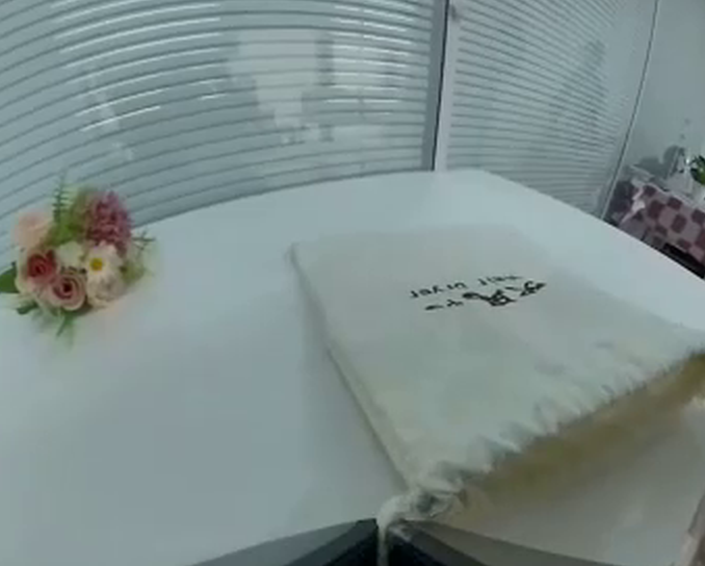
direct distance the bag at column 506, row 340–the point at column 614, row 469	4.3 inches
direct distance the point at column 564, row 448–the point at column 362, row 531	4.9 inches
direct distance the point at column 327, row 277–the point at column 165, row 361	5.7 inches
